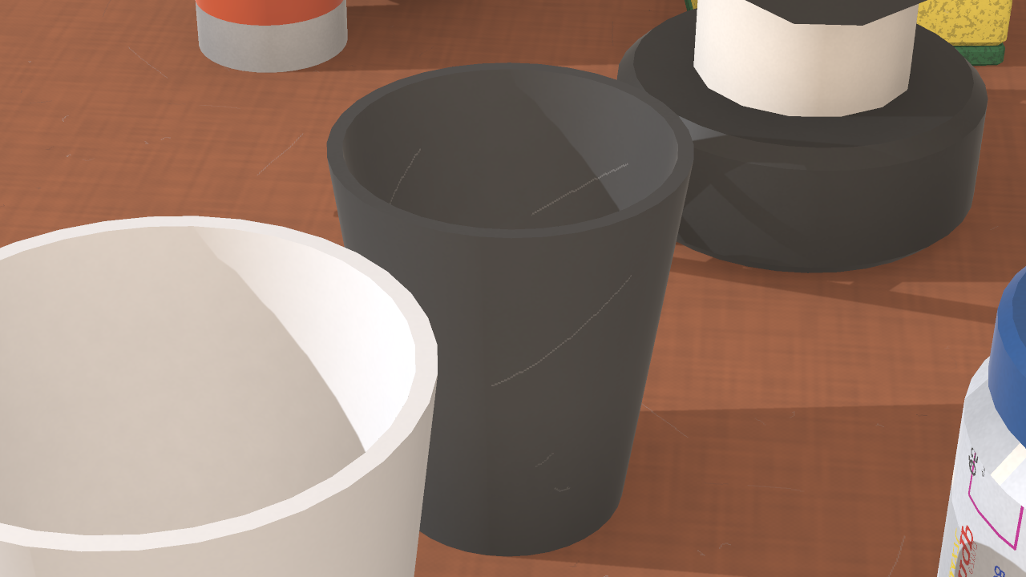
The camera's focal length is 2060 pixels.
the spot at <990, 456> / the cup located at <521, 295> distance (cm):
9
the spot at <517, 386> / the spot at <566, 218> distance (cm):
6
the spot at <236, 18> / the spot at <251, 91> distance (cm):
2
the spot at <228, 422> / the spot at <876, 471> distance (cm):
17
